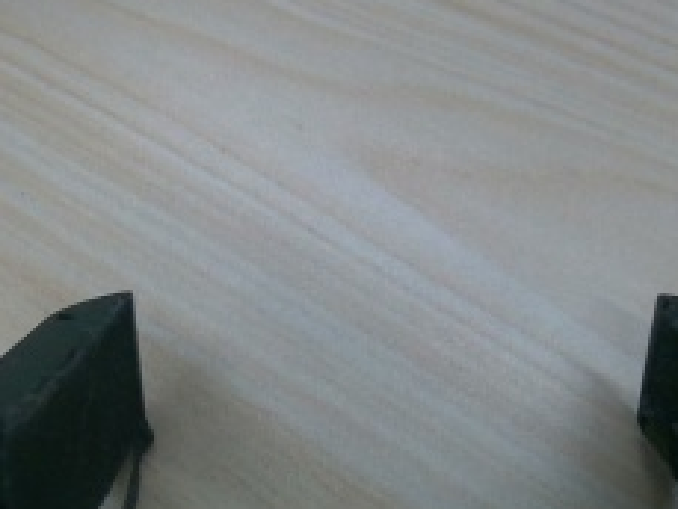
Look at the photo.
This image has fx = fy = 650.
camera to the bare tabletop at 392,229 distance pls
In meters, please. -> 0.121 m
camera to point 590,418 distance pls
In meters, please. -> 0.102 m
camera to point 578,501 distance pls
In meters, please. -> 0.095 m
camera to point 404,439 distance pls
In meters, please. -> 0.100 m
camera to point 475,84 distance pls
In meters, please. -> 0.140 m
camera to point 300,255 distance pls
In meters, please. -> 0.118 m
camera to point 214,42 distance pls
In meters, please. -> 0.147 m
